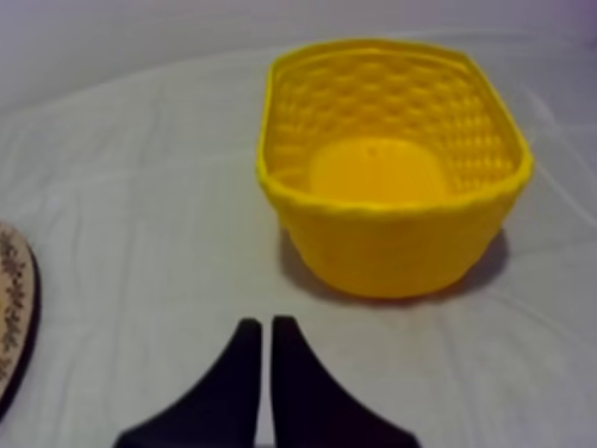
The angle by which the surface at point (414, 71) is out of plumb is 5°.
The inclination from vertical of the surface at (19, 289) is 82°.
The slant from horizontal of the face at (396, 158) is 1°.
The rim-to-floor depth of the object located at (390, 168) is 10.2 cm.
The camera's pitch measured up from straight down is 43°.
